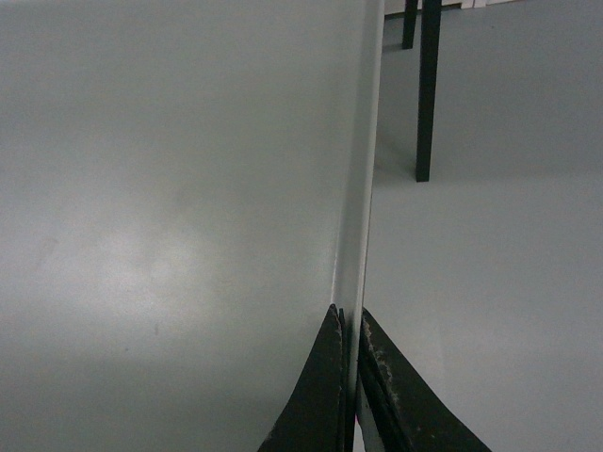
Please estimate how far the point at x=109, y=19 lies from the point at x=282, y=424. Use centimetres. around 19.0 cm
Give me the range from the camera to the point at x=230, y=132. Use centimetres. around 13.8 cm
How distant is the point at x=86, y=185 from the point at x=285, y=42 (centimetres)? around 9.4 cm
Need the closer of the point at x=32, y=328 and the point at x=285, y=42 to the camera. the point at x=32, y=328
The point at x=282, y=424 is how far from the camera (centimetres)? around 6.3 cm
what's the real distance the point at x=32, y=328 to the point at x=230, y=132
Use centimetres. around 9.2 cm
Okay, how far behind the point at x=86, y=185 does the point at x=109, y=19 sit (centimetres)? around 3.5 cm
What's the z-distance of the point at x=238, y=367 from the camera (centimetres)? around 10.5 cm
